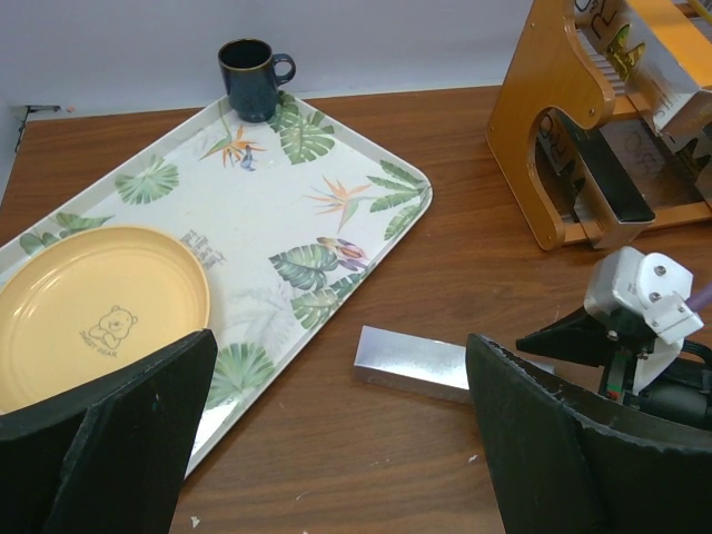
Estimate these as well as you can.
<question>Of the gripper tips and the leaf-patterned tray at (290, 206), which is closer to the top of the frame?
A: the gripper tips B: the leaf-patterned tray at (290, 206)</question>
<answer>B</answer>
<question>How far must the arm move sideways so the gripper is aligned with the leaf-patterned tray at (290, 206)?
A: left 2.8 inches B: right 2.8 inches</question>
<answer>A</answer>
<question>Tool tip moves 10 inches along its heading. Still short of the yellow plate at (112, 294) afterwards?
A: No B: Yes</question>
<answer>A</answer>
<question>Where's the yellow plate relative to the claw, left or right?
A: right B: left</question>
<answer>B</answer>
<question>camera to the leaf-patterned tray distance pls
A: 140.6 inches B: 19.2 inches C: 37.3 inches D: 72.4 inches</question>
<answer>B</answer>
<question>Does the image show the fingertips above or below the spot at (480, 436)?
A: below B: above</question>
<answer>B</answer>
